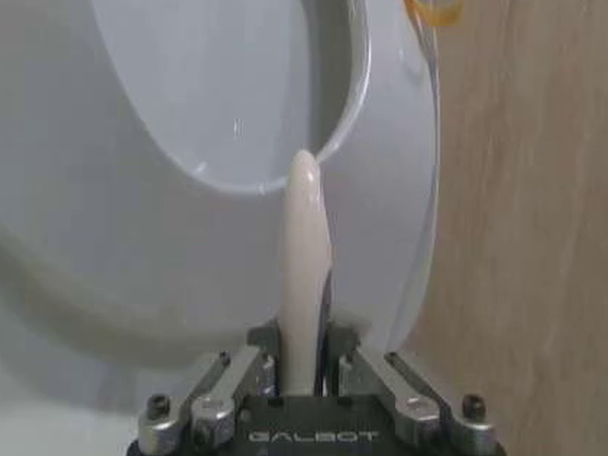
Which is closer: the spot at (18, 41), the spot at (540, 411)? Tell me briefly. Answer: Should be the spot at (18, 41).
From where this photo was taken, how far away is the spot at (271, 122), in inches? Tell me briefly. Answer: Close to 14 in.
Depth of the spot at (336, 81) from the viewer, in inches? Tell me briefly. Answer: Roughly 14 in from the viewpoint.
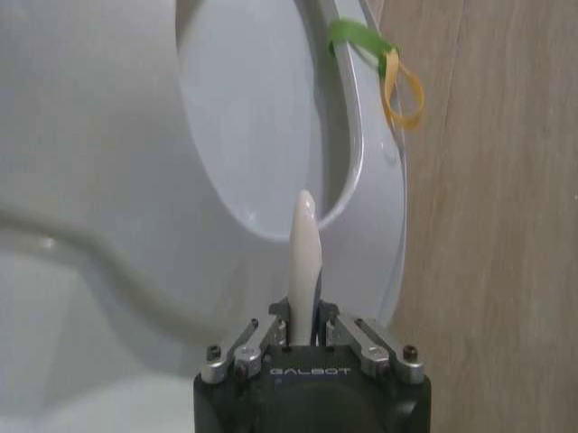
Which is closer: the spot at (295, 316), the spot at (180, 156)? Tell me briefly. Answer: Should be the spot at (295, 316).
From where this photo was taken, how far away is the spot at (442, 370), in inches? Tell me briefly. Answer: Close to 21 in.
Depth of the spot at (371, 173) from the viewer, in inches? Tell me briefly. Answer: Roughly 13 in from the viewpoint.
